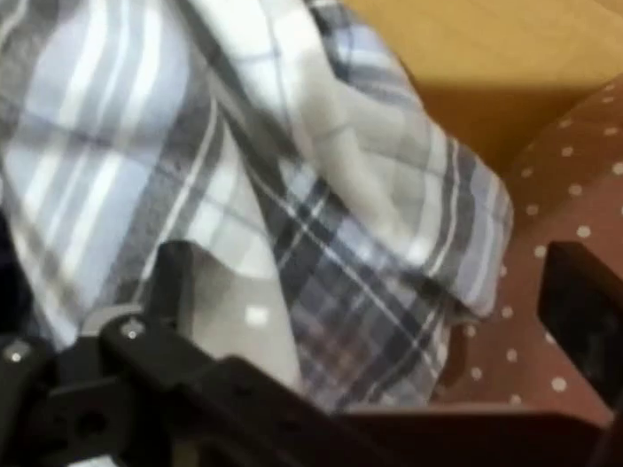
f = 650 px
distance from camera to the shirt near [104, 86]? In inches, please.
5.7

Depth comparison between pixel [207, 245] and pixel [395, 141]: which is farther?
pixel [395, 141]

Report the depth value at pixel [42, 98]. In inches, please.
5.7

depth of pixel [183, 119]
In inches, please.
5.8

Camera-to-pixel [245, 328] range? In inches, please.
6.1

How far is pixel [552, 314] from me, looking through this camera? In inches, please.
6.4

